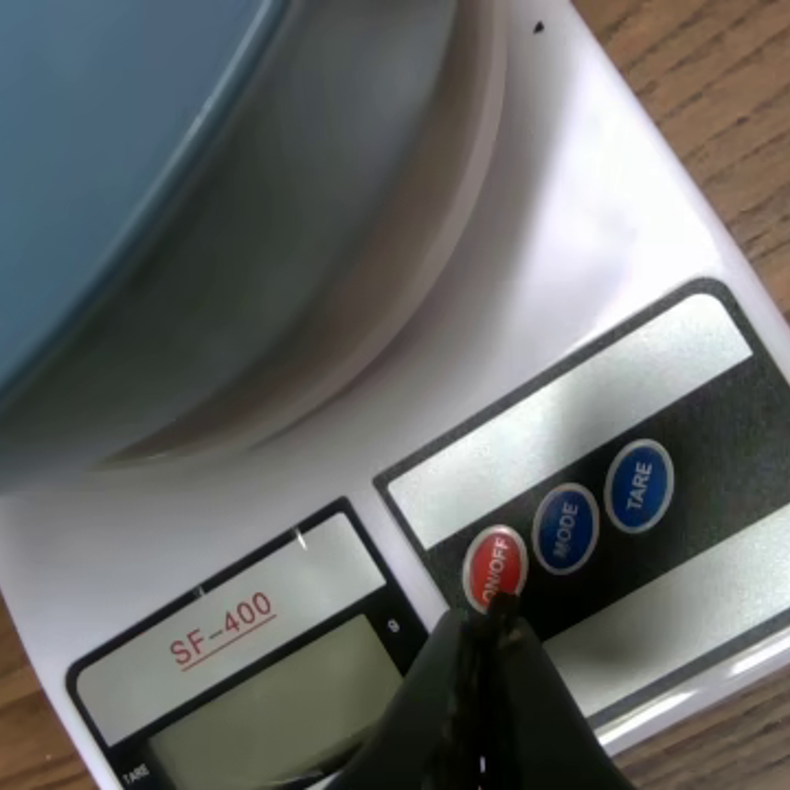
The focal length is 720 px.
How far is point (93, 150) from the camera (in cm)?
12.2
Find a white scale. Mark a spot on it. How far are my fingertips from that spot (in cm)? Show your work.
Where the fingertips would meet: pixel (486, 648), depth ≈ 9.5 cm
White scale: pixel (734, 464), depth ≈ 11.6 cm
Ahead = object depth − fingertip depth = 11.6 − 9.5 = 2.1 cm
Right of the fingertips ≈ 4.0 cm
Down from the fingertips ≈ -2.3 cm
Total distance = √(ahead² + right² + down²) = √(2.1² + 4.0² + (-2.3)²) = 5.1 cm
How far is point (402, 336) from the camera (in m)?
0.123
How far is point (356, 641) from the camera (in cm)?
12.6
